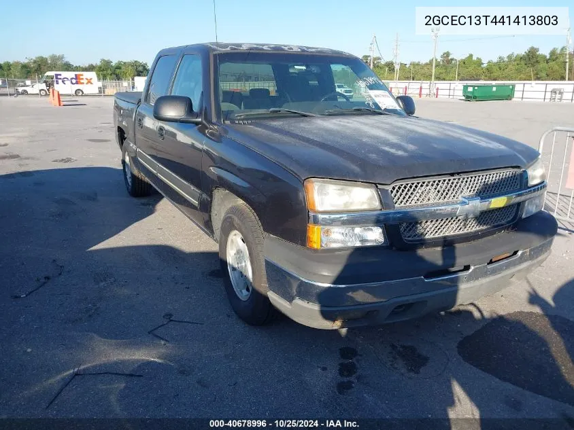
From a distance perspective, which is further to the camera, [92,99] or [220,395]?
[92,99]

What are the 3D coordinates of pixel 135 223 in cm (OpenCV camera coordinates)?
(-187, 10, 584)

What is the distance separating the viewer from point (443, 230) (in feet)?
9.19

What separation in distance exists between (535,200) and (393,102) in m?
1.80

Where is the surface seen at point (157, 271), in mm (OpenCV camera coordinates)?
(-1200, 523, 4388)

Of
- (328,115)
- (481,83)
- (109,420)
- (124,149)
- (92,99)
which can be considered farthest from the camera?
(481,83)

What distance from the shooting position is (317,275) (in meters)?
2.48

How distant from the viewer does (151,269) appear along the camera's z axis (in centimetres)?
443

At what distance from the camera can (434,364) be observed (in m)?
3.00

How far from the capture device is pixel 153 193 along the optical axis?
7115 mm

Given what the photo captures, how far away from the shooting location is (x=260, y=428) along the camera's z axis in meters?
2.45

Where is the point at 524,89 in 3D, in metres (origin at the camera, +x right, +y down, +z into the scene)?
(22.76, -12.08, 45.48)

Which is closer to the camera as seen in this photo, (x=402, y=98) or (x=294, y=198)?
(x=294, y=198)

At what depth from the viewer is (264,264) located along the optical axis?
2856 millimetres

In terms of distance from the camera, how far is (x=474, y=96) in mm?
41770

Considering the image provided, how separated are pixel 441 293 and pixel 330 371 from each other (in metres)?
0.83

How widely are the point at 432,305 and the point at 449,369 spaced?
0.51 m

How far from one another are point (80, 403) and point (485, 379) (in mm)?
2339

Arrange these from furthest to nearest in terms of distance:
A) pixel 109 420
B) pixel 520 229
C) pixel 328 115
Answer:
pixel 328 115, pixel 520 229, pixel 109 420

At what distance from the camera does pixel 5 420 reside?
2448 millimetres

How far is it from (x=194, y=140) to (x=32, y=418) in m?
2.25

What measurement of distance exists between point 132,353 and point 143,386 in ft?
1.19

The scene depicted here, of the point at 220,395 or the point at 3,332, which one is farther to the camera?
the point at 3,332
